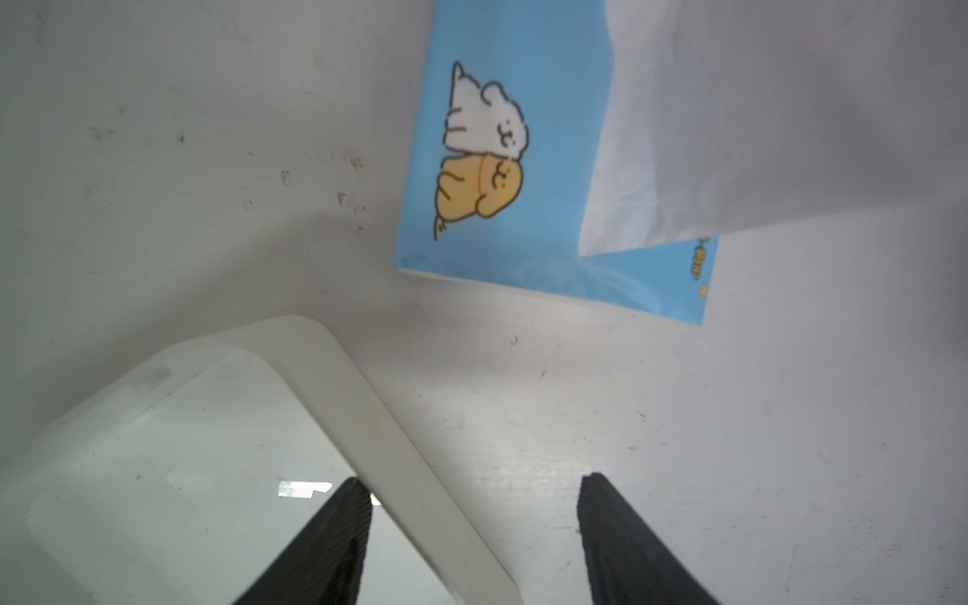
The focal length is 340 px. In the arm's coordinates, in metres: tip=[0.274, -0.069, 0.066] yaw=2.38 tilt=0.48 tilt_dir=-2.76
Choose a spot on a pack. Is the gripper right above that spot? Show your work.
Pack: pixel (498, 157)
Where the gripper would land: (451, 413)
Gap right in the image ≈ 0.003 m
Gap up in the image ≈ 0.083 m
Image right, in the arm's axes = (cos(yaw), sin(yaw)) = (cos(2.38), sin(2.38)) = (-0.724, 0.690)
Image up, in the arm's axes = (-sin(yaw), cos(yaw)) = (-0.690, -0.724)
Move = gap right × image right + gap up × image up = 0.003 × (-0.724, 0.690) + 0.083 × (-0.690, -0.724) = (-0.059, -0.058) m
Target = tip + move = (0.274, -0.069) + (-0.059, -0.058) = (0.215, -0.127) m
Distance to move = √((-0.059)² + (-0.058)²) = 0.083 m
Lined up (within 0.02 m)? 0.083 ≥ 0.02, so no
